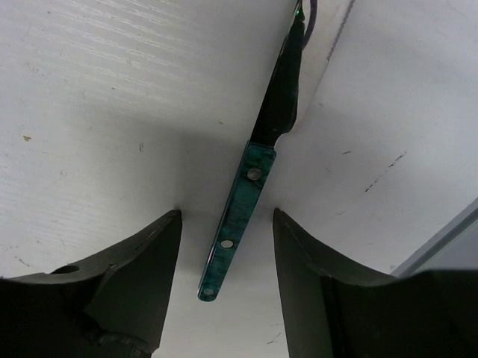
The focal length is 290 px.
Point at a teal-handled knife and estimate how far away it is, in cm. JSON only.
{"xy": [239, 224], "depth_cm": 14.7}
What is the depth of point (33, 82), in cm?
10.6
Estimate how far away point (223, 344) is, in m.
0.244
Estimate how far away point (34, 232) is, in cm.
15.6
